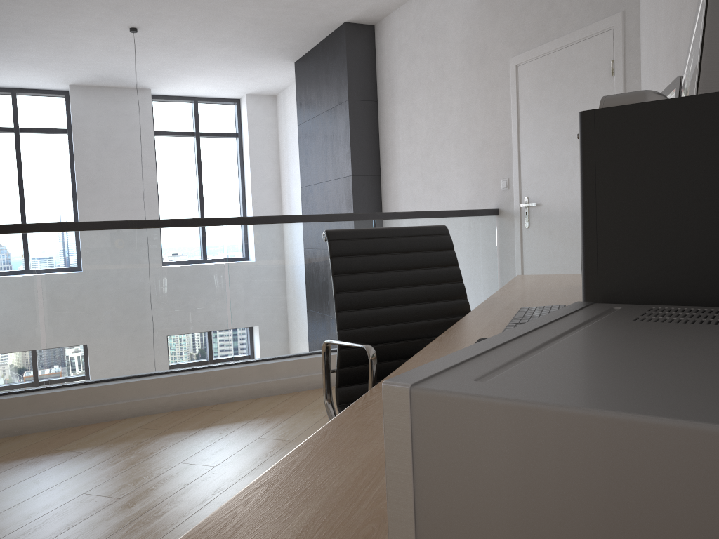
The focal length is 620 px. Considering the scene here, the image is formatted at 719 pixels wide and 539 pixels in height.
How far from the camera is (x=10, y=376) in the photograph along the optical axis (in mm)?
3302

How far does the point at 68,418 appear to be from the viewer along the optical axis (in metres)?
3.33

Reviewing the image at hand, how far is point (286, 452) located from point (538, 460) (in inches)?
107

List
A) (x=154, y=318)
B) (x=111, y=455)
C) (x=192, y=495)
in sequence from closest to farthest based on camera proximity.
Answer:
(x=192, y=495) < (x=111, y=455) < (x=154, y=318)

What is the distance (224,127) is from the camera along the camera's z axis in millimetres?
9262

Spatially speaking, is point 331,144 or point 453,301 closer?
point 453,301

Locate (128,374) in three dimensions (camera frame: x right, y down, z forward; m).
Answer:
(-1.32, 0.60, 3.55)

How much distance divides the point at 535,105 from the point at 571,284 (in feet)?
7.13

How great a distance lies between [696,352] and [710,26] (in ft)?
1.66

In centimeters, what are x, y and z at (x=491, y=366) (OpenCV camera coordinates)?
(6, 4, 28)

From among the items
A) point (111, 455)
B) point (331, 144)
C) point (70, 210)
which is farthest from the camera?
point (70, 210)

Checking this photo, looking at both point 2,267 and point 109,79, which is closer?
point 2,267

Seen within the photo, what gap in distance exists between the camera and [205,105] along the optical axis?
913 centimetres

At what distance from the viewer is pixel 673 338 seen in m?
0.33

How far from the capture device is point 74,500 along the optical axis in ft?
7.83

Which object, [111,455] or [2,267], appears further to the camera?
[2,267]

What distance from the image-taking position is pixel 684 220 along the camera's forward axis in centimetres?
47

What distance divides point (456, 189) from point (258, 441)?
9.31 ft

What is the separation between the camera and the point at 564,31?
3.86 meters

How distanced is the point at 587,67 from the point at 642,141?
3.60 metres

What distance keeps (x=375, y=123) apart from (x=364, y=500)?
19.3 feet

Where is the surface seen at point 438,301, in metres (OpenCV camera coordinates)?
(0.26, 0.11, 2.06)

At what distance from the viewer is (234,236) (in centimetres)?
378
